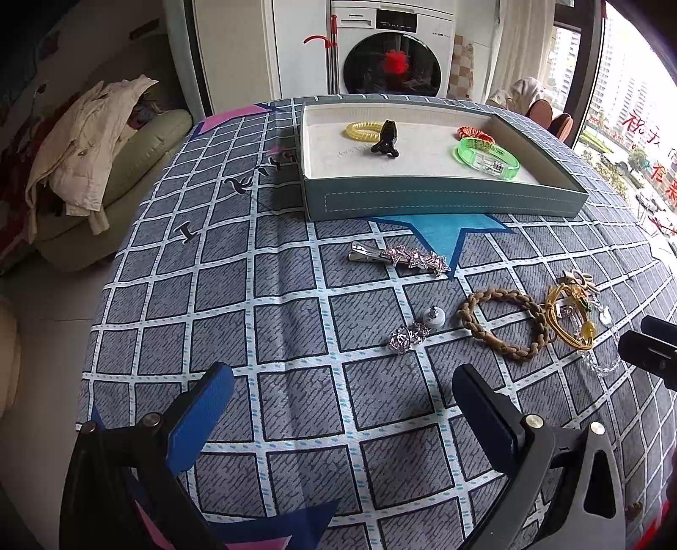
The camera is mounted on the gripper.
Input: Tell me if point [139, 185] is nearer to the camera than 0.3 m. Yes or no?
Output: No
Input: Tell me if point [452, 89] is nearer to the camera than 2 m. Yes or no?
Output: Yes
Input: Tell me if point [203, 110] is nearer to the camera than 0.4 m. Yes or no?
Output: No
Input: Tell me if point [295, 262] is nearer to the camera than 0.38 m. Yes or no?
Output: Yes
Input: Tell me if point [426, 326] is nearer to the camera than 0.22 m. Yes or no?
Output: Yes
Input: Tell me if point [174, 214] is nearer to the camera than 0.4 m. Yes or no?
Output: Yes
